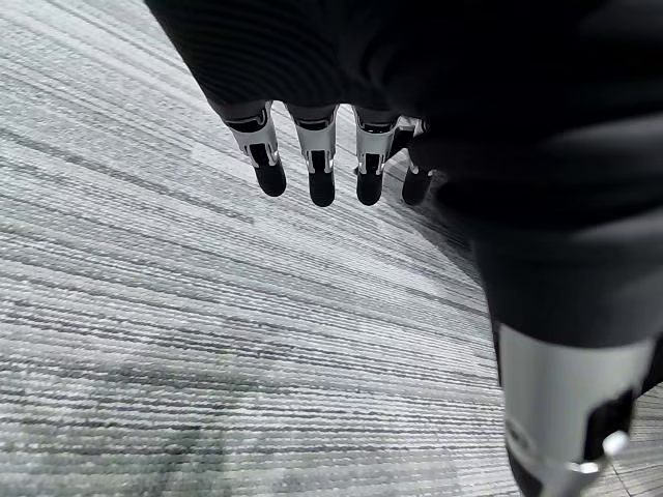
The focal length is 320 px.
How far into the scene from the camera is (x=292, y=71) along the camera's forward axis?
0.077 m

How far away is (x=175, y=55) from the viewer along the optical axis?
0.478 metres

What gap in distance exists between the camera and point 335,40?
0.212 ft

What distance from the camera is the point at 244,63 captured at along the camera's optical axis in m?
0.078

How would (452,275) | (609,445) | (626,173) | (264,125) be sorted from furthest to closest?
(452,275) → (264,125) → (609,445) → (626,173)

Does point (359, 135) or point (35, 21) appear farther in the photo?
point (35, 21)

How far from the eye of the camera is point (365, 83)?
0.236 feet

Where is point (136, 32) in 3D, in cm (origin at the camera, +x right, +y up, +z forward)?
(-28.4, 33.0, 45.5)

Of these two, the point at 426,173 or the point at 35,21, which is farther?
the point at 35,21

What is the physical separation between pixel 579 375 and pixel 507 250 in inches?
1.17

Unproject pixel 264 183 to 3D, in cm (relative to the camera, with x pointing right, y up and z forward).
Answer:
(-3.8, 4.3, 16.6)

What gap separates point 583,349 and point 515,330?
12mm

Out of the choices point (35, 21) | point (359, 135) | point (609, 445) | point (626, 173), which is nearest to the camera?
point (626, 173)

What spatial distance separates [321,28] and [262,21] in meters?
0.013

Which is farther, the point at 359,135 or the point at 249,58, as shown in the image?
the point at 359,135

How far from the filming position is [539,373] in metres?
0.069

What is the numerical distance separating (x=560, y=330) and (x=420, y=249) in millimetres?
494

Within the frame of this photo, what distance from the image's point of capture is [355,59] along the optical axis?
0.065 metres

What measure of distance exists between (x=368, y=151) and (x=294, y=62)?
0.286 feet

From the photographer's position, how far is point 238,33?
0.230 ft

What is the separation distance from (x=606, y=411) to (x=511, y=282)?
1.35 inches

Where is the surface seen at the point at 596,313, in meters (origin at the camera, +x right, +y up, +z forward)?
(0.046, -0.008, 0.058)

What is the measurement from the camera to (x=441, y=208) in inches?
2.81
